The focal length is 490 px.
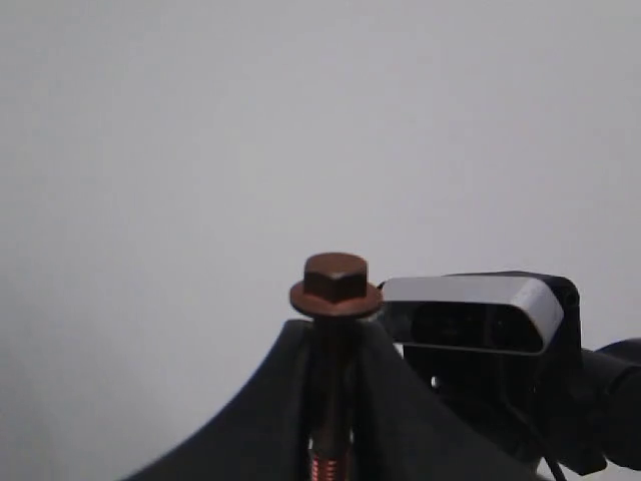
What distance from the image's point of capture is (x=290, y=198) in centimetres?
61.2

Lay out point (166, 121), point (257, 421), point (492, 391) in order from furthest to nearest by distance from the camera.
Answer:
point (166, 121) > point (492, 391) > point (257, 421)

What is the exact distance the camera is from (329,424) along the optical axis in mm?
108

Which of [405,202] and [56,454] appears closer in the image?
[405,202]

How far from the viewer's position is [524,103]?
1.819 ft

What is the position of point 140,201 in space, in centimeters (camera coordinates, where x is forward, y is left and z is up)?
(64.7, 23.5, 2.2)

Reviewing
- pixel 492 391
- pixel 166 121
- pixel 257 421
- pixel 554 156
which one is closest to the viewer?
pixel 257 421

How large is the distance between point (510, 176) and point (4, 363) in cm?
72.2

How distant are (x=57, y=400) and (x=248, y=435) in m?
0.75

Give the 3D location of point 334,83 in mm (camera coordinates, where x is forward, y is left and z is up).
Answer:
(592, -15, 162)

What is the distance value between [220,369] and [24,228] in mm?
329

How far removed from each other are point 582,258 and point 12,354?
0.75 m

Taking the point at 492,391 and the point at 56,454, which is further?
the point at 56,454

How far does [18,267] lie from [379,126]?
0.52 metres

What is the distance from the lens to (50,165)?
0.66 metres

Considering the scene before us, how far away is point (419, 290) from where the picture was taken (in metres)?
0.22

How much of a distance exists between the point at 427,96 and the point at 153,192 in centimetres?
36.3

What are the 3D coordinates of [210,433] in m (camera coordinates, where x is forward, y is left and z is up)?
(0.071, 0.016, -0.031)

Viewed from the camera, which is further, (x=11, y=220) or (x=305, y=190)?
(x=11, y=220)

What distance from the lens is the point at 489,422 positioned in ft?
0.74

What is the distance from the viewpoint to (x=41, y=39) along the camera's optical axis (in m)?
0.65

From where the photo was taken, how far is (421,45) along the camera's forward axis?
0.57m

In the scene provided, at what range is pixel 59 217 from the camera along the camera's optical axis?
66.7cm
